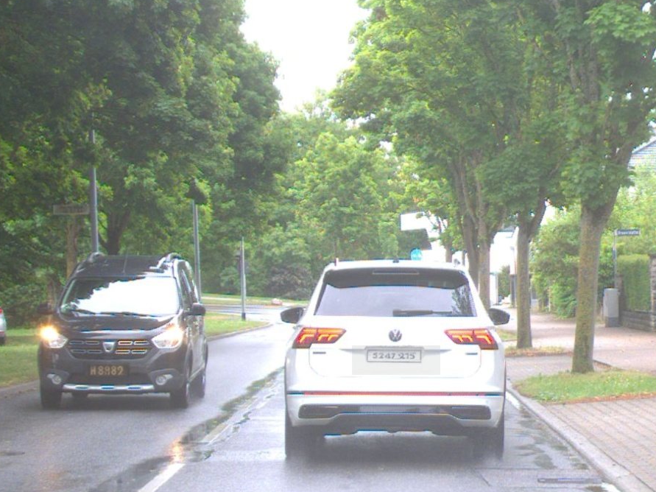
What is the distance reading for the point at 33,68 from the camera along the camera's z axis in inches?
1616

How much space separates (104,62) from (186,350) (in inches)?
483

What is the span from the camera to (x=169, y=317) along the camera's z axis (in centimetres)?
2978

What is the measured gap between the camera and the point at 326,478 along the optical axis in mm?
18858

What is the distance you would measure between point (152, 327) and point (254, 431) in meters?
5.31

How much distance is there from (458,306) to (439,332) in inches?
9.7

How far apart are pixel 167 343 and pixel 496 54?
23700 mm

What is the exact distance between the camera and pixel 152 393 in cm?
2938

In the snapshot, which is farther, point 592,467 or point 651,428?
point 651,428

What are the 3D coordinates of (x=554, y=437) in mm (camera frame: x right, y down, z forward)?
(2090, 1757, 23231)

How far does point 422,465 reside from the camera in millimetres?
19506

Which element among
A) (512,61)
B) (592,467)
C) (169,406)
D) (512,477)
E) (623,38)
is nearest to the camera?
(512,477)

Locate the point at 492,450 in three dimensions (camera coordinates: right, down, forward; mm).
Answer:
(1291, 1592, 19751)

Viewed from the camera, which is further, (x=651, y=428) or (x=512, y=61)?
(x=512, y=61)

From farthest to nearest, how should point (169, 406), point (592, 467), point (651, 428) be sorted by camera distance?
point (169, 406) > point (651, 428) > point (592, 467)

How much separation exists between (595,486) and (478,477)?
875mm

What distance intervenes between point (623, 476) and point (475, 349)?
5.05 ft

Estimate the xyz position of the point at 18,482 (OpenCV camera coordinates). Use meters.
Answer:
(-2.20, 1.67, 18.01)

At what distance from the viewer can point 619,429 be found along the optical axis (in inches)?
925

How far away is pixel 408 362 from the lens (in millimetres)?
19602

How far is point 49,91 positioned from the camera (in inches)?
1442

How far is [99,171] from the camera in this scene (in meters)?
53.2

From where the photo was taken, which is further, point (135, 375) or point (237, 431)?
point (135, 375)
